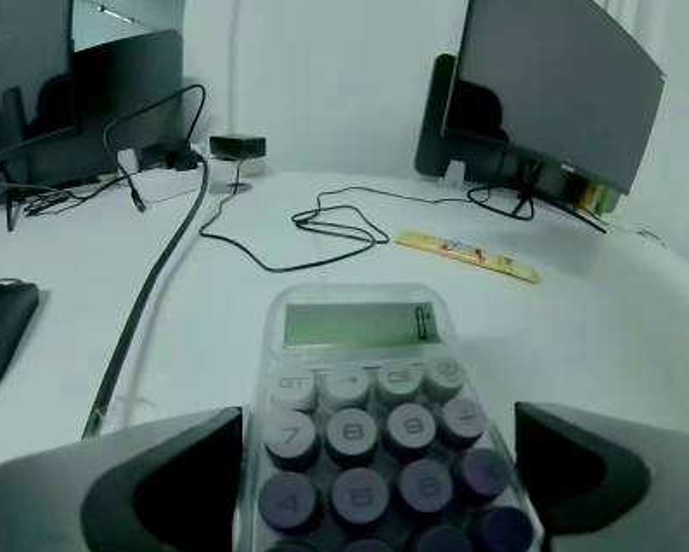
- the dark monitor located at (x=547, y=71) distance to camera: 312 millimetres
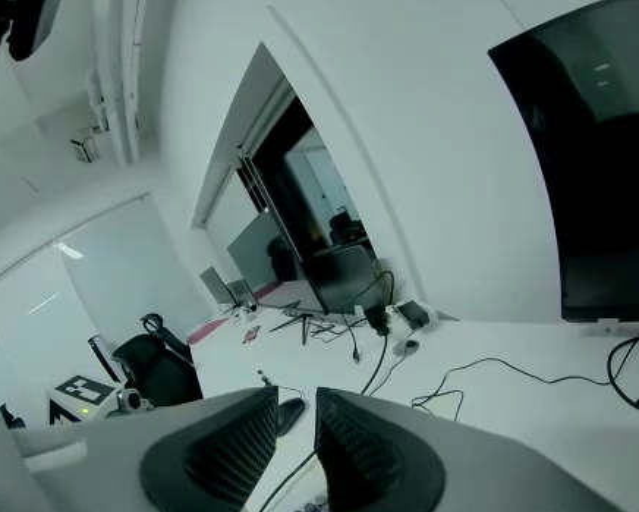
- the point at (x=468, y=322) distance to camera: 490 millimetres
